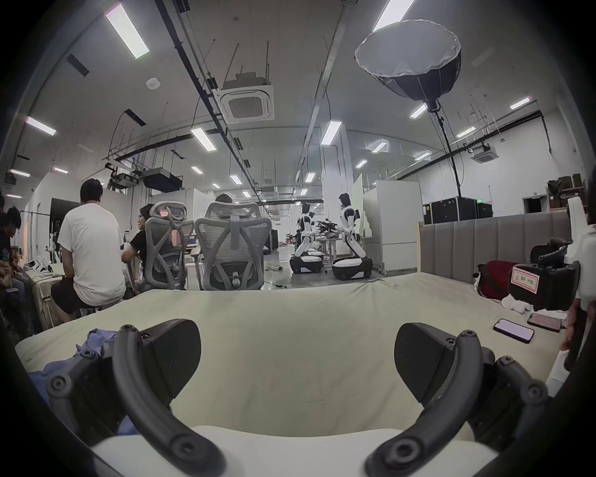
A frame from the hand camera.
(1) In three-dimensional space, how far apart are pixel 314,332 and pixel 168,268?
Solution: Roughly 132.2 cm.
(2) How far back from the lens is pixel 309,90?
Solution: Its depth is about 378.3 cm.
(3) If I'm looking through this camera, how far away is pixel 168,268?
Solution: Maybe 120.0 cm.
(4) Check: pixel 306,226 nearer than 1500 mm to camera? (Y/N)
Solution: N
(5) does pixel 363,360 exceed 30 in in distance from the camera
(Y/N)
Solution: N
